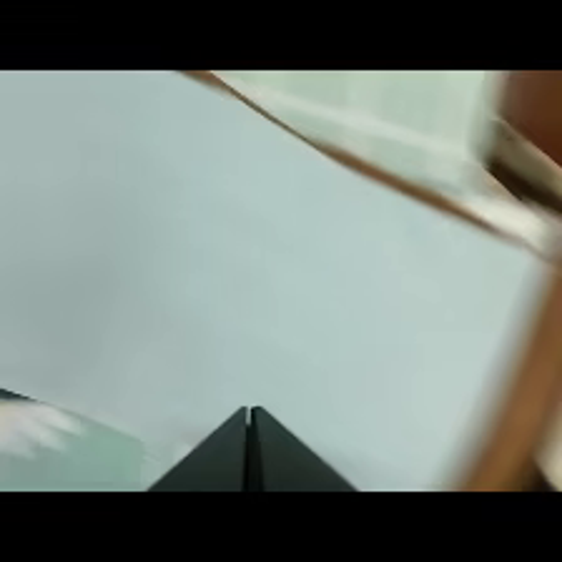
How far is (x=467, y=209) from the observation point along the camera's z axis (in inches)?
14.81

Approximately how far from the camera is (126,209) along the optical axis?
375mm

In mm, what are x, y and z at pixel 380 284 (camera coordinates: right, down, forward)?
(93, -19, 395)

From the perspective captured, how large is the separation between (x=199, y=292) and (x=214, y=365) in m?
0.056

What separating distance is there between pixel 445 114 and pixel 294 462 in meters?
0.285

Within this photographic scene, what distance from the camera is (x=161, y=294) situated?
0.396m

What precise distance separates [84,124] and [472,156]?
9.62 inches

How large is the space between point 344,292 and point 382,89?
0.131m

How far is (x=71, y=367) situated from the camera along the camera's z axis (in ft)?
1.362

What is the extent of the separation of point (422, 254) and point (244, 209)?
4.87 inches

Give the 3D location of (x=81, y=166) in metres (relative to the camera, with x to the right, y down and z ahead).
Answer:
(-0.103, -0.092, 0.365)

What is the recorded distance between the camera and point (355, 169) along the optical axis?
36.6 centimetres

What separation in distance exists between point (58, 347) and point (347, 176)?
23.1cm

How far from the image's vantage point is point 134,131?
14.08 inches

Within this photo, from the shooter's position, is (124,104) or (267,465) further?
(124,104)

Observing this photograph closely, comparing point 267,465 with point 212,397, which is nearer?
point 267,465

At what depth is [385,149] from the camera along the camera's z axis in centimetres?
36.2

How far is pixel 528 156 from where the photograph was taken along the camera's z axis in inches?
14.33

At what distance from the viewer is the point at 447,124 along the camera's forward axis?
1.170 feet

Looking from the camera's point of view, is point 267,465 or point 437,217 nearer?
point 267,465

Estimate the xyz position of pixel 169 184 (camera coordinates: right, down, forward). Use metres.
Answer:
(-0.048, -0.082, 0.369)
